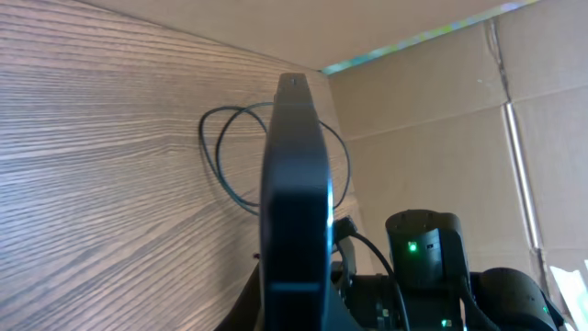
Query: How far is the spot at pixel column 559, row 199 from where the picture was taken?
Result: 28.2 inches or so.
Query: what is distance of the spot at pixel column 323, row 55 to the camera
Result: I'd say 29.3 inches.
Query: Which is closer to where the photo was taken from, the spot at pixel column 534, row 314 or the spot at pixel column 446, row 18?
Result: The spot at pixel column 534, row 314 is nearer the lens.
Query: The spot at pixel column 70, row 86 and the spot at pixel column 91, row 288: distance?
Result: That's roughly 7.7 inches.
